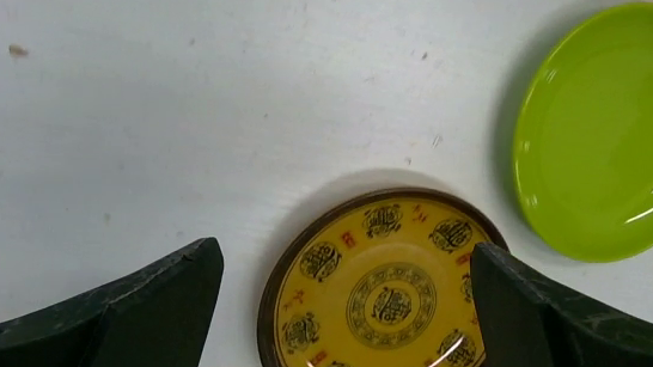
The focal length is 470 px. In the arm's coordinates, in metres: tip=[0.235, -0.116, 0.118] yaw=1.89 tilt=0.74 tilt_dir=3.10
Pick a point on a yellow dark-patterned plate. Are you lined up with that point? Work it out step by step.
Yellow dark-patterned plate: at (371, 346)
Going straight down, the gripper lands at: (292, 193)
Error right in the image: about 0.043 m
Error up in the image: about -0.093 m
Image right, in the arm's axes = (cos(yaw), sin(yaw)) = (cos(1.89), sin(1.89)) = (-0.314, 0.949)
Image up, in the arm's axes = (-sin(yaw), cos(yaw)) = (-0.949, -0.314)
Move = error right * image right + error up * image up = 0.043 * (-0.314, 0.949) + (-0.093) * (-0.949, -0.314) = (0.075, 0.070) m
Target = tip + move = (0.235, -0.116) + (0.075, 0.070) = (0.310, -0.046) m
Length of the move = sqrt(0.075^2 + 0.070^2) = 0.103 m
Lined up (within 0.02 m)? 0.103 >= 0.02, so no
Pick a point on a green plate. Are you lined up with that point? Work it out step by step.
Green plate: at (623, 118)
Going straight down, the gripper lands at: (292, 193)
Error right in the image: about 0.198 m
Error up in the image: about 0.036 m
Image right, in the arm's axes = (cos(yaw), sin(yaw)) = (cos(1.89), sin(1.89)) = (-0.314, 0.949)
Image up, in the arm's axes = (-sin(yaw), cos(yaw)) = (-0.949, -0.314)
Move = error right * image right + error up * image up = 0.198 * (-0.314, 0.949) + 0.036 * (-0.949, -0.314) = (-0.096, 0.177) m
Target = tip + move = (0.235, -0.116) + (-0.096, 0.177) = (0.139, 0.061) m
Length of the move = sqrt((-0.096)^2 + 0.177^2) = 0.201 m
Lined up (within 0.02 m)? 0.201 >= 0.02, so no
